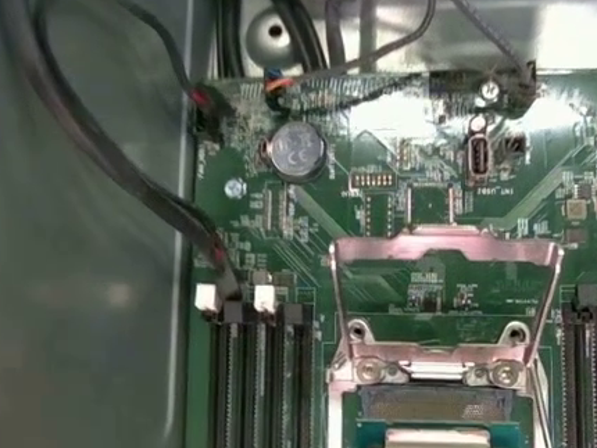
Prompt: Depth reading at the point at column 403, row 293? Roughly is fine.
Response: Close to 19cm.

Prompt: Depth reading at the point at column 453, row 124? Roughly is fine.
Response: Close to 19cm.

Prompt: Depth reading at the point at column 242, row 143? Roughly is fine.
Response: Close to 20cm.

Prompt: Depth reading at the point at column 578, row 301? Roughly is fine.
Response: Close to 18cm.

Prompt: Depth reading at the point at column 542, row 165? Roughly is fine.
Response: Close to 19cm.

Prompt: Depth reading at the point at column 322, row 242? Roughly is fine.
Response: Close to 20cm.

